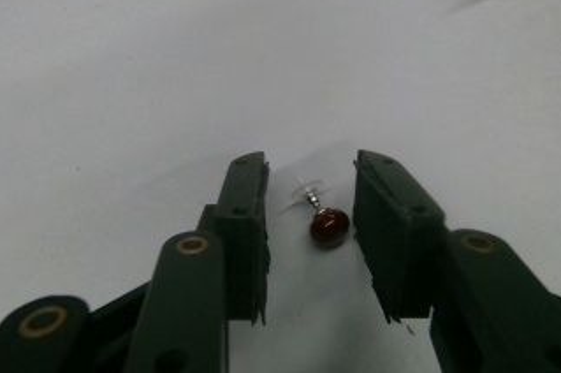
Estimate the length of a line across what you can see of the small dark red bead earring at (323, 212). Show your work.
Actual size ≈ 2.0 cm
Endpoints: (308, 183), (339, 244)
Size in pixels = √((339 - 308)² + (244 - 183)²) = 68 px
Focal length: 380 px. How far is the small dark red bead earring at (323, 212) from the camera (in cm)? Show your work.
Distance from the camera = focal length × actual size / size in pixels = 380 × 2.0 / 68 = 11.2 cm
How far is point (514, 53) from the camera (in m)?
0.134
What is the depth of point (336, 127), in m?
0.124
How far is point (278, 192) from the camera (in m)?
0.117
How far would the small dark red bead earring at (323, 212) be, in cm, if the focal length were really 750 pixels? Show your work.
Distance from the camera = focal length × actual size / size in pixels = 750 × 2.0 / 68 = 22.1 cm
